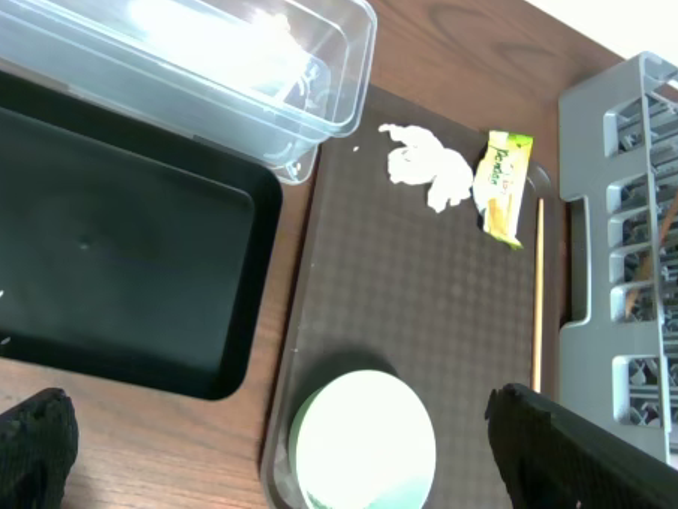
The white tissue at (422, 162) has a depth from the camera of 49.4 cm.
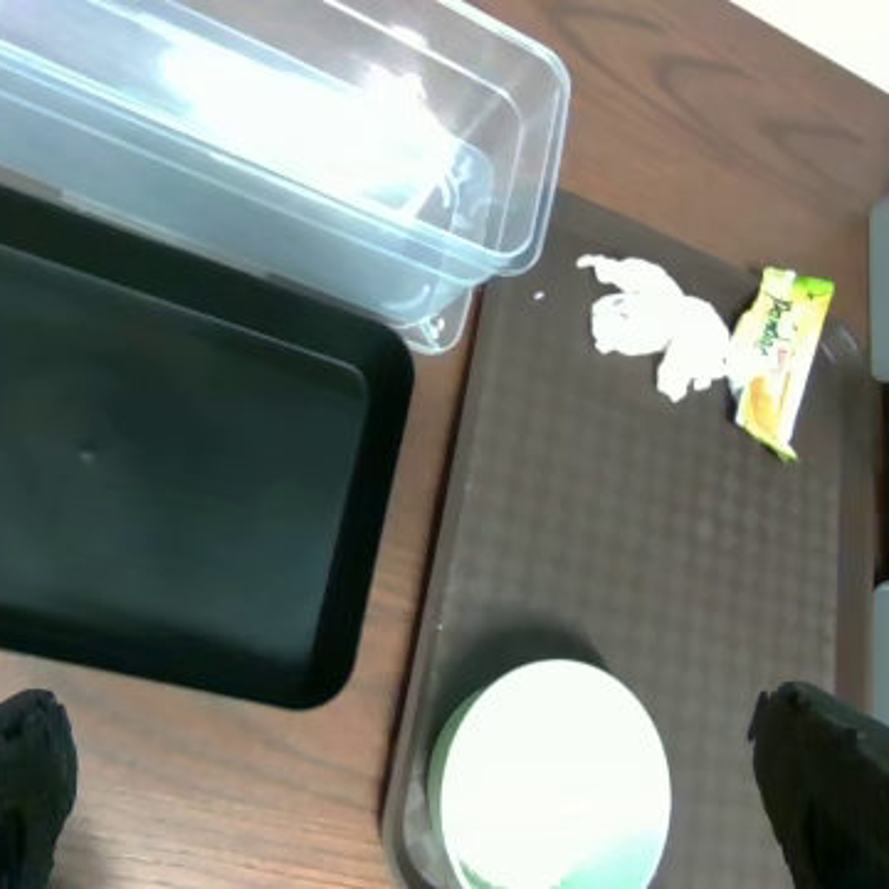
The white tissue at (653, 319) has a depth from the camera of 49.6 cm.
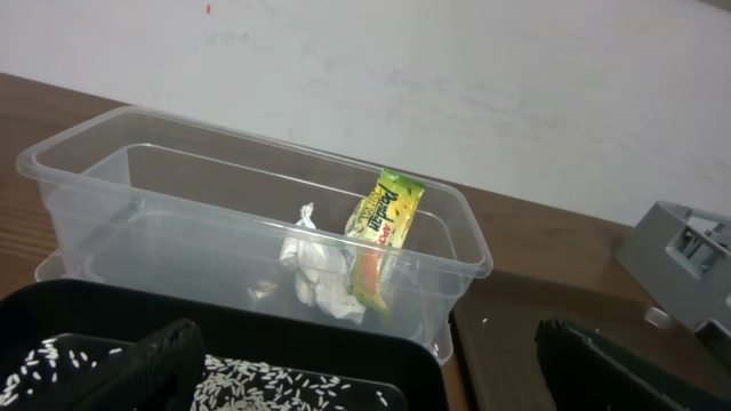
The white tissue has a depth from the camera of 24.7 cm.
